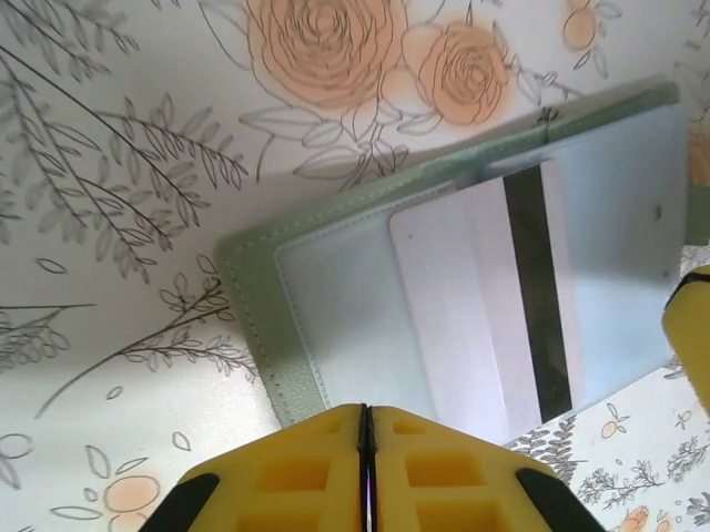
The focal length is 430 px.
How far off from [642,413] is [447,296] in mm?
130

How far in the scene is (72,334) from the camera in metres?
0.099

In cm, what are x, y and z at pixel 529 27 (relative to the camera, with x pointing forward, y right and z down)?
(12.4, 4.9, -6.9)

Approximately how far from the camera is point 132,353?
0.105 metres

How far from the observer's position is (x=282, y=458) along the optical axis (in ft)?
0.226

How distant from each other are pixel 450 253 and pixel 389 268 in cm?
1.9

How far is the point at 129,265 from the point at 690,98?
0.192 metres

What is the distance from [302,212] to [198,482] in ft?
0.224

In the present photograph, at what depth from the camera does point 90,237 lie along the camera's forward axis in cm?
9.6

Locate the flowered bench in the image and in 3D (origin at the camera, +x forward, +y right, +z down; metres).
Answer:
[112,421], at (0.107, -0.061, 0.039)

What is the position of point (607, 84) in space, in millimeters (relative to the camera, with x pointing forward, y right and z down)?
(139, 81, -59)

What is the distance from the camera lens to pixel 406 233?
0.401 feet

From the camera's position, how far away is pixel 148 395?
10.8cm

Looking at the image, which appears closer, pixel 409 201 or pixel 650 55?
pixel 409 201

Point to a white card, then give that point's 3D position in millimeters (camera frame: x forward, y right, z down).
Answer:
[477,334], at (135, 37, 21)

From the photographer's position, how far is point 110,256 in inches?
3.86

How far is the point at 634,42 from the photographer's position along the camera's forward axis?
13.9 centimetres

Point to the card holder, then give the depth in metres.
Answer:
[334,321], 0.120 metres

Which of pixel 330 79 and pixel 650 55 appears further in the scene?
pixel 650 55

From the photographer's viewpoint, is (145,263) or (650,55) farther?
(650,55)
